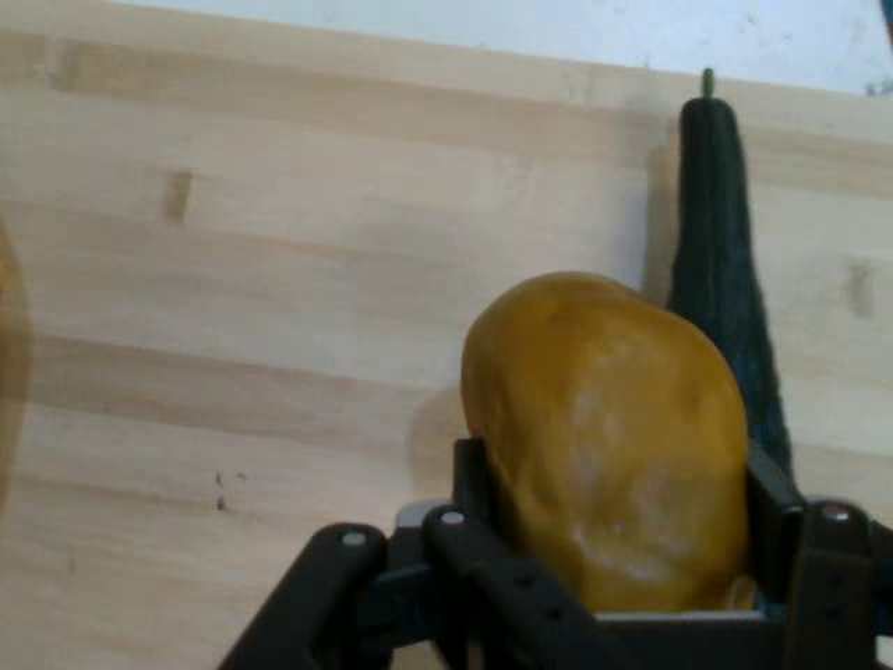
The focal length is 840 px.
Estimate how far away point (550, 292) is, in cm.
18.5
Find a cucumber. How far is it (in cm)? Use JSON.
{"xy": [719, 237], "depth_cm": 26.8}
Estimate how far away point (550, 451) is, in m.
0.153
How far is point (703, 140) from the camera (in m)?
0.283
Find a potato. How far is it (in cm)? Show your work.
Position in the image: (607, 440)
Opposite edges: (485, 447), (747, 437)
Apparent size = sqrt((747 - 485)^2 + (447 - 437)^2) = 262 px
Physical size ≈ 5.1 cm
Depth = focal length * physical size / apparent size = 840 * 5.1 / 262 = 16.4 cm
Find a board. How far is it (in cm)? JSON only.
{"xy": [279, 279], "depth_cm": 30.1}
